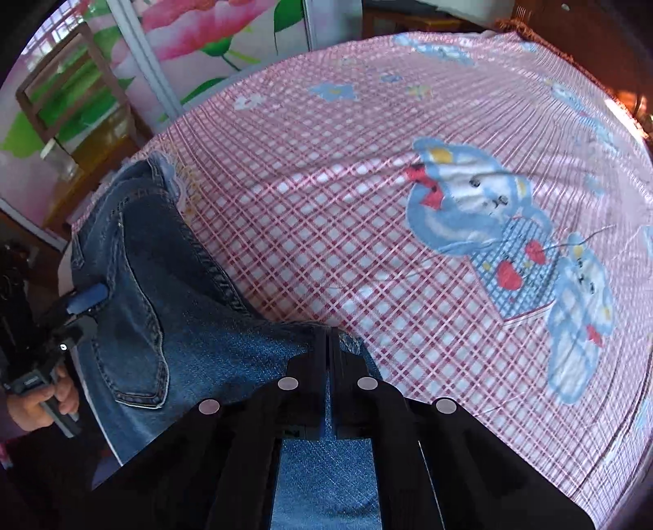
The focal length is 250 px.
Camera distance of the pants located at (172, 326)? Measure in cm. 12.6 centimetres from the camera.
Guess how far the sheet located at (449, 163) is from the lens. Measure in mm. That's 197 millimetres.
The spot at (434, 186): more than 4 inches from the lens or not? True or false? True
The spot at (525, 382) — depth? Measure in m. About 0.128 metres from the camera.
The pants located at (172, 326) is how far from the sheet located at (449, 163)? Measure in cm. About 25.4 centimetres, straight-line.
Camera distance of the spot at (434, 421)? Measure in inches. About 2.3 inches from the camera.
